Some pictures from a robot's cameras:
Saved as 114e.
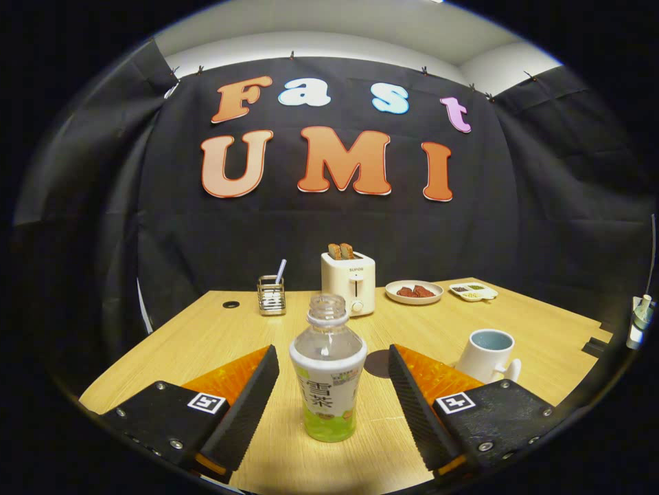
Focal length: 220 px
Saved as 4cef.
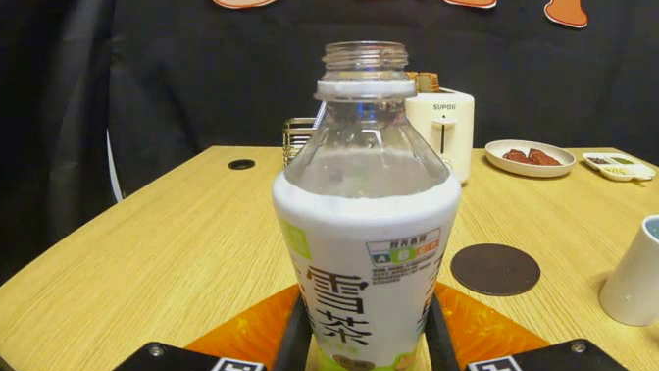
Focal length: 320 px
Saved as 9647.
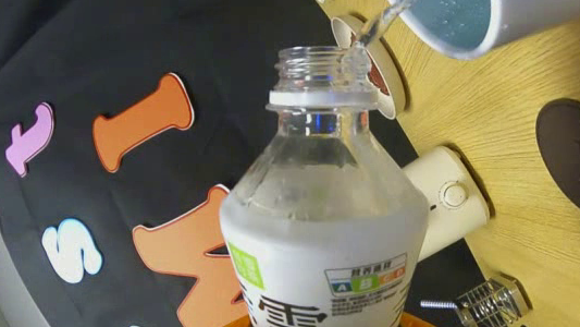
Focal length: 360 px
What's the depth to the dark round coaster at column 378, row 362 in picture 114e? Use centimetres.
approximately 32.4 centimeters
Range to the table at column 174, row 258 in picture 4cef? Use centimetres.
approximately 30.4 centimeters
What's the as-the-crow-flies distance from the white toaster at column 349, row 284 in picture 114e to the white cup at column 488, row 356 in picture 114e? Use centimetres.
approximately 36.5 centimeters
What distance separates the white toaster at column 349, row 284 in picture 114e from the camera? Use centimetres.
approximately 52.8 centimeters
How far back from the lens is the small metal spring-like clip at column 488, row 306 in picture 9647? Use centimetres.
approximately 43.0 centimeters
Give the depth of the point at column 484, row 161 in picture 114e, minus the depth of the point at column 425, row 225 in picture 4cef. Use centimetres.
79.0 centimeters
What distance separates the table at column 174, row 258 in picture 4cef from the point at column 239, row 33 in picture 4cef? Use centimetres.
approximately 62.7 centimeters
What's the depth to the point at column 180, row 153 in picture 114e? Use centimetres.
approximately 70.8 centimeters
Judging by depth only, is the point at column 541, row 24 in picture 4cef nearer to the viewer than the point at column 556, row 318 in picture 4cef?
no
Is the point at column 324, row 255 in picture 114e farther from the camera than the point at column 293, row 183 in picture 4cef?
yes
